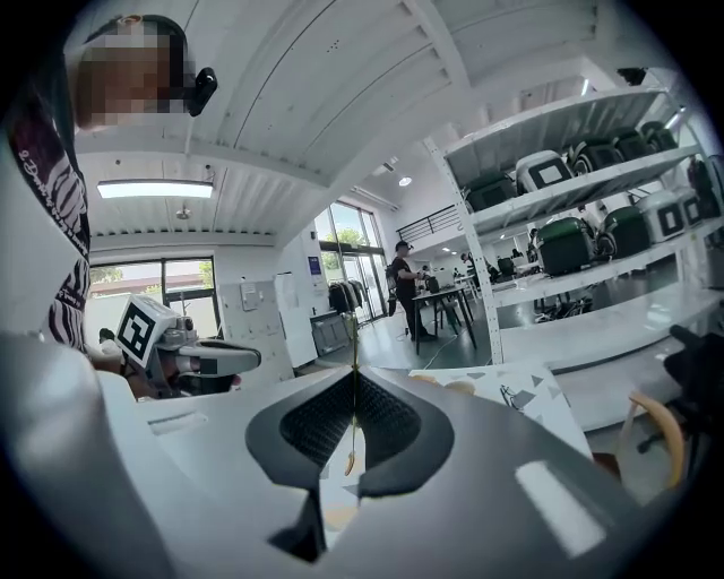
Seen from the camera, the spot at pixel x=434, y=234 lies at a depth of 6.07 metres.
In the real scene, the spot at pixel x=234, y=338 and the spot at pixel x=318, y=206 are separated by 2.31 metres, point to point.
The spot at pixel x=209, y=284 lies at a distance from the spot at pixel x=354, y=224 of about 4.59 metres.
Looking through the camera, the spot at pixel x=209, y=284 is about 2.53 metres away.
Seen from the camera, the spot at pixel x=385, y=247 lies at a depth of 6.42 metres.
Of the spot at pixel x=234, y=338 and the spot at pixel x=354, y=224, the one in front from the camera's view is the spot at pixel x=234, y=338.
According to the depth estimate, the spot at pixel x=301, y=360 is 2.79 metres from the camera.
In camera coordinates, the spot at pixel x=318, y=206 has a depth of 2.34 metres.
